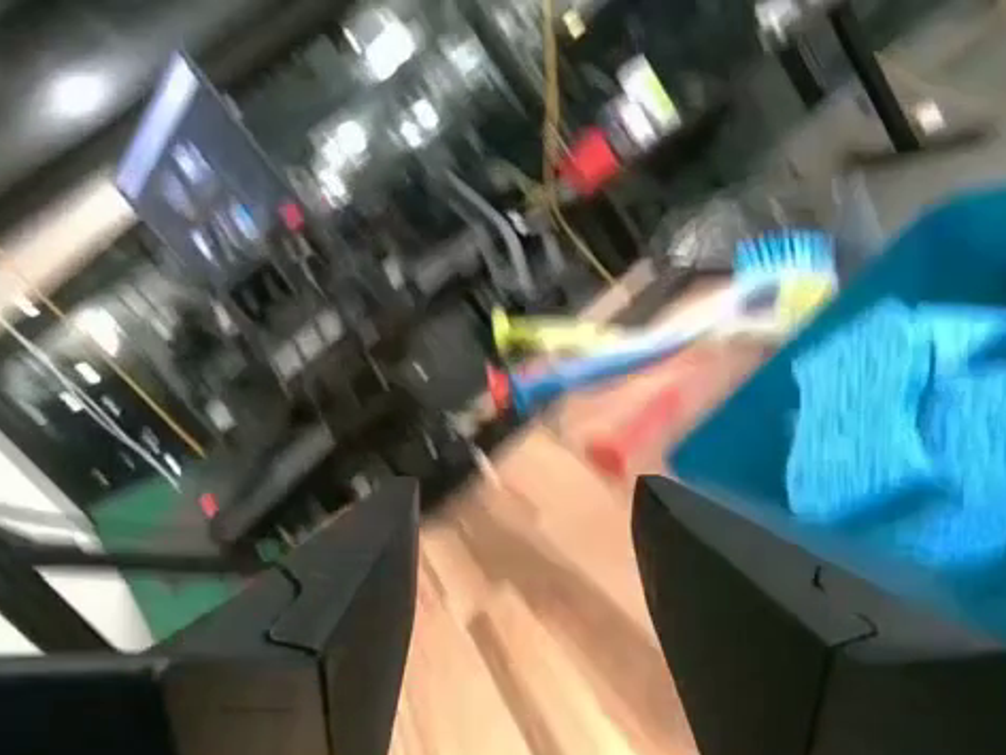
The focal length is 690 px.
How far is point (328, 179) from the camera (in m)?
3.62
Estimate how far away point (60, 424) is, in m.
3.48
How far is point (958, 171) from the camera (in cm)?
247.7
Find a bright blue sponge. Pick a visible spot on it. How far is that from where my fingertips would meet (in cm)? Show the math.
Where the fingertips would meet: at (538, 499), depth ≈ 10.9 cm
Bright blue sponge: at (862, 468), depth ≈ 30.7 cm
Forward = object depth − fingertip depth = 30.7 − 10.9 = 19.8 cm
Right of the fingertips ≈ 16.5 cm
Down from the fingertips ≈ 2.1 cm
Straight-line distance = √(forward² + right² + down²) = √(19.8² + 16.5² + 2.1²) = 25.9 cm
